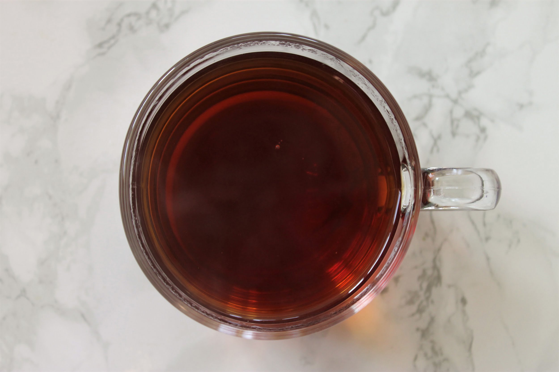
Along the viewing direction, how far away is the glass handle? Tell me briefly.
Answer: That's 6.1 inches.
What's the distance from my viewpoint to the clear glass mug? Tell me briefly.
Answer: 6.5 inches from the camera.
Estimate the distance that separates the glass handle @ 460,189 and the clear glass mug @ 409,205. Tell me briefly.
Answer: I'd say 0.7 inches.
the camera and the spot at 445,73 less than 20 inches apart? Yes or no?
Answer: Yes
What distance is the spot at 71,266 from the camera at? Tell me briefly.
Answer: Maybe 7.6 inches.
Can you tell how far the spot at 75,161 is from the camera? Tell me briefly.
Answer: Maybe 7.6 inches.
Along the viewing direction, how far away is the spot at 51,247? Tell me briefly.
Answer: About 7.6 inches.
